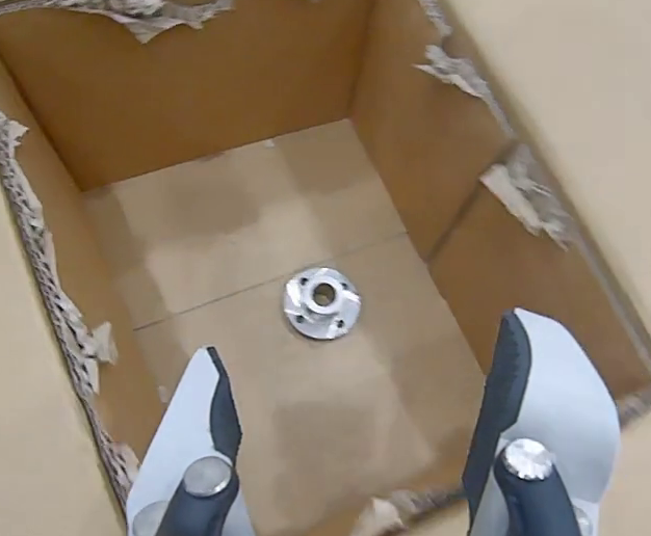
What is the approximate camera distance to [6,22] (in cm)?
26.9

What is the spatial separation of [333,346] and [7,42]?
0.26 m

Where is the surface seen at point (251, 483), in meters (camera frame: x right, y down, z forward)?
(-0.049, 0.144, 0.325)

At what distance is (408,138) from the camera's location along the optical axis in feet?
1.19

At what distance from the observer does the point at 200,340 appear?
364 mm

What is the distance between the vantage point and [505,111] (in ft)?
0.87

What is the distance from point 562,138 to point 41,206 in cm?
25.3

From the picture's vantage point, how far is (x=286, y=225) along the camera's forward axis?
406mm

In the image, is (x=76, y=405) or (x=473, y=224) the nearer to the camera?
(x=76, y=405)

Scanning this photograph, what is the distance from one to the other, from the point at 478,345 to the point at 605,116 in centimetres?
18.0

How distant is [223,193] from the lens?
41.2 cm

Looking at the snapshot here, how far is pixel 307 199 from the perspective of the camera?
1.366 ft

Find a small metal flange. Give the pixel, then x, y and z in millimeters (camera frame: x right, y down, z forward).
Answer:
(322, 305), at (-2, 33, 380)

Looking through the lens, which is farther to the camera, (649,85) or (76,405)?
(649,85)

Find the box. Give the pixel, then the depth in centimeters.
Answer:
(197, 81), 34.8 centimeters

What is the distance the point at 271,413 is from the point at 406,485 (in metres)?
0.10

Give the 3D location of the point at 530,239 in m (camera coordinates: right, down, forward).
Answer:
(0.112, -0.013, 0.270)

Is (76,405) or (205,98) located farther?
(205,98)

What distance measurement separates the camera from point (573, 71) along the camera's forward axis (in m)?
0.26
